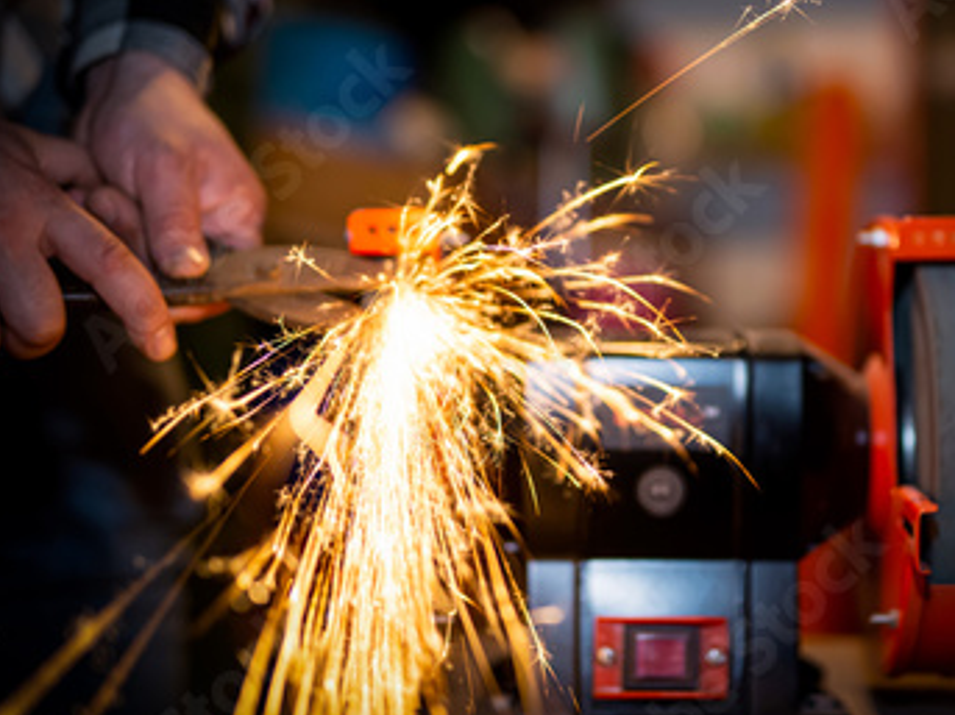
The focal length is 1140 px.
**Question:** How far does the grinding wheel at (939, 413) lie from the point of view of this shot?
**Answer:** Looks like 46.3cm.

